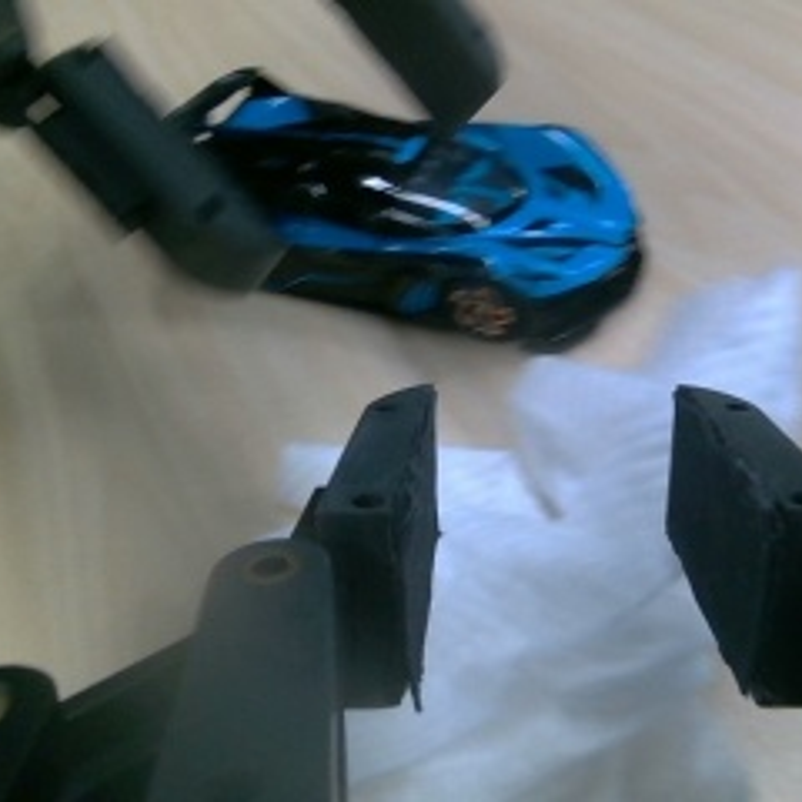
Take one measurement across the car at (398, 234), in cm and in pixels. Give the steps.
True span ~ 5.4 cm
Opposite edges: (384, 312), (418, 124)
Apparent span = sqrt((418 - 384)**2 + (312 - 124)**2) = 191 px
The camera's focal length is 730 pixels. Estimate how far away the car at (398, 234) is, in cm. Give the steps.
Distance = focal length * true span / apparent span = 730 * 5.4 / 191 = 20.6 cm
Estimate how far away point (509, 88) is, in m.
0.277
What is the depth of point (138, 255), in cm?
23.8
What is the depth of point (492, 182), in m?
0.199
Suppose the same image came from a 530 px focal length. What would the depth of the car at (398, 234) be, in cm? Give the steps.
Distance = focal length * true span / apparent span = 530 * 5.4 / 191 = 15.0 cm
